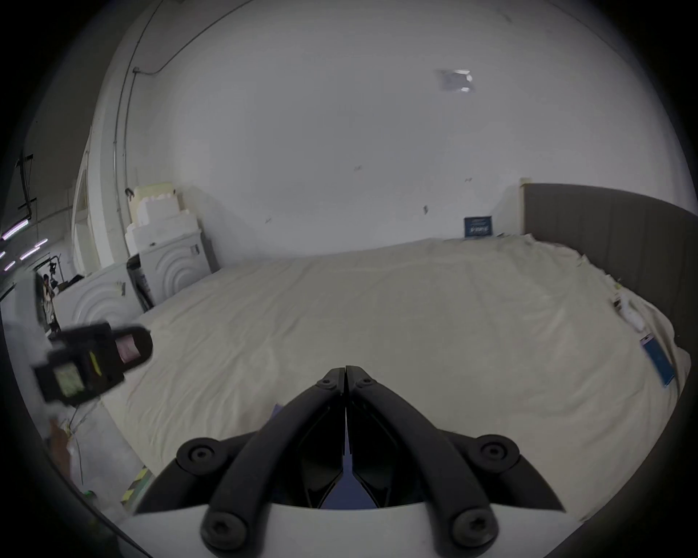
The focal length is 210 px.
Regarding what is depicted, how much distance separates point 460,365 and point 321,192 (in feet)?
3.651

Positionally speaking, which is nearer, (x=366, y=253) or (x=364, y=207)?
(x=366, y=253)

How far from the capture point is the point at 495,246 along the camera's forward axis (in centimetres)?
74.9

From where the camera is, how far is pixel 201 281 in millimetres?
1078

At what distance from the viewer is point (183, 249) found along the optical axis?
3.692ft

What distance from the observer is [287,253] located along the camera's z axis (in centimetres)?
132.0

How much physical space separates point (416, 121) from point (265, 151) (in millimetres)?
917

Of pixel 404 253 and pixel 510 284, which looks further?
pixel 404 253

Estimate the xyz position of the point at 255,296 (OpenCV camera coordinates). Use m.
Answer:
(-0.341, 0.063, 0.695)

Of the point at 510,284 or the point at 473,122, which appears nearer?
the point at 510,284

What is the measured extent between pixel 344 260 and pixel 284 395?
71.0 centimetres

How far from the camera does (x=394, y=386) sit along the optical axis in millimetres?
285

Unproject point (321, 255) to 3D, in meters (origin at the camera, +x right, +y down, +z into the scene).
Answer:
(-0.171, -0.152, 1.270)

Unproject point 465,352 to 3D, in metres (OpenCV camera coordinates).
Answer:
(0.203, 0.128, 0.309)

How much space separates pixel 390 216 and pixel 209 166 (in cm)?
138.7

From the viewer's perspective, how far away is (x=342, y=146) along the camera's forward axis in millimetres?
998

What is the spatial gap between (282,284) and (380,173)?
774 millimetres

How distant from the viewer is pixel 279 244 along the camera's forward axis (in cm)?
130.6

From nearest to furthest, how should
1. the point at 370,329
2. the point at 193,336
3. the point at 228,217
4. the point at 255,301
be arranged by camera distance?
1. the point at 370,329
2. the point at 193,336
3. the point at 255,301
4. the point at 228,217

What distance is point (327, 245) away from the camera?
1239 millimetres

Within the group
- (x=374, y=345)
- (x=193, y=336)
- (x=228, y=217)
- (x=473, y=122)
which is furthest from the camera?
(x=228, y=217)

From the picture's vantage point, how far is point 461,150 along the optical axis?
0.869m

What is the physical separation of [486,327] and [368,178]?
966 mm
